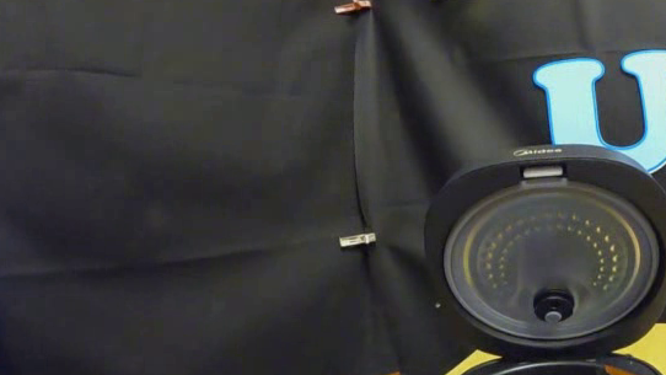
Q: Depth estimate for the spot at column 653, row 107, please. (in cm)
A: Roughly 59.6 centimetres.
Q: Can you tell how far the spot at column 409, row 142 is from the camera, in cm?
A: Looks like 106.7 centimetres.
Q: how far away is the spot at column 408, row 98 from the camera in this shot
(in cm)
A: 105.6 centimetres or so.
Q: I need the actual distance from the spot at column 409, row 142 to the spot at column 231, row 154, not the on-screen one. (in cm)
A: 48.9 centimetres or so.
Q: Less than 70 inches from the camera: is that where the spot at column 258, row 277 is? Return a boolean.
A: true
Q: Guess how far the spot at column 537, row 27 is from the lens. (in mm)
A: I'd estimate 779 millimetres.
